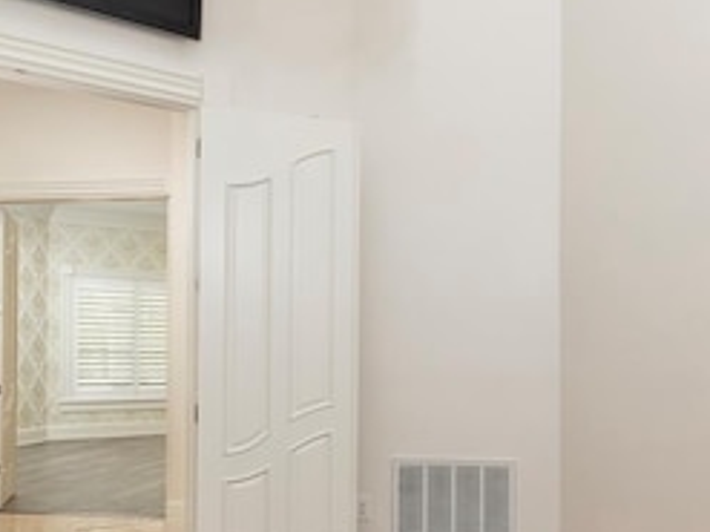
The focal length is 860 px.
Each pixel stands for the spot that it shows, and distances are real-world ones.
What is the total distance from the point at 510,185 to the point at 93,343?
8.82 meters

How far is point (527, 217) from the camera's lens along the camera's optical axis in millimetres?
4436

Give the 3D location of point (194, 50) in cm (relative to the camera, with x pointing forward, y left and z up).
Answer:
(442, 75, 102)

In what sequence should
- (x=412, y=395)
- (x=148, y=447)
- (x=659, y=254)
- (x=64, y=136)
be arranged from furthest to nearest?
(x=148, y=447) → (x=64, y=136) → (x=412, y=395) → (x=659, y=254)

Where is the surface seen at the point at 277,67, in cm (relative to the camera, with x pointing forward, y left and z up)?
(465, 37, 100)

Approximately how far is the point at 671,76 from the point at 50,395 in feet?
32.2

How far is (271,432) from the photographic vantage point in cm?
418

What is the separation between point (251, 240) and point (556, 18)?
194 centimetres

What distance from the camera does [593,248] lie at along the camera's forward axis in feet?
13.6

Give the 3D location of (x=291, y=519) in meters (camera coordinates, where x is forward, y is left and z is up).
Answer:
(4.16, 0.30, -1.24)

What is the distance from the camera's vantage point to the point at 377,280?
4.61 m

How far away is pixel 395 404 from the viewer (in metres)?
4.52

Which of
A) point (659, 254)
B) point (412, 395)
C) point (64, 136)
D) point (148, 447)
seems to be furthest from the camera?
point (148, 447)

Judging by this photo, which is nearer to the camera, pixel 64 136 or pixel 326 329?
pixel 326 329

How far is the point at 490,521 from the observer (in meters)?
4.31

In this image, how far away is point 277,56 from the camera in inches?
183

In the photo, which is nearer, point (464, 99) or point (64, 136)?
point (464, 99)

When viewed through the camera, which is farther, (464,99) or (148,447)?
(148,447)

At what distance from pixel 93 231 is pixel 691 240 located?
9790 mm

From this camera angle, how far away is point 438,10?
4663mm

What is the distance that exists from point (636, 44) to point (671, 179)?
0.70m

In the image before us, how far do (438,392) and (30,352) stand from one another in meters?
8.39

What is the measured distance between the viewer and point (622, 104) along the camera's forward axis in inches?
160
